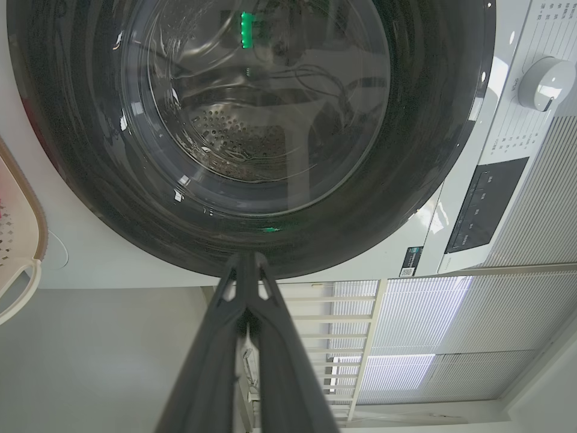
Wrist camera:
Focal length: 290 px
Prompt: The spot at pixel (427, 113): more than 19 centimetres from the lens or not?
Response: yes

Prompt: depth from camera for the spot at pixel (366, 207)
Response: 40.1 centimetres

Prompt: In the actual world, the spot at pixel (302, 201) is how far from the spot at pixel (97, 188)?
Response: 28.0 centimetres

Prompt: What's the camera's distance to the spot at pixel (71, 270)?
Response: 45.0 centimetres

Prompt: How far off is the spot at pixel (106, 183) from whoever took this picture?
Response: 36.4 centimetres

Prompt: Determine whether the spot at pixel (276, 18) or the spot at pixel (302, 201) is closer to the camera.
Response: the spot at pixel (276, 18)

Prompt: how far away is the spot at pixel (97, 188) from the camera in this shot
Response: 36.0 centimetres

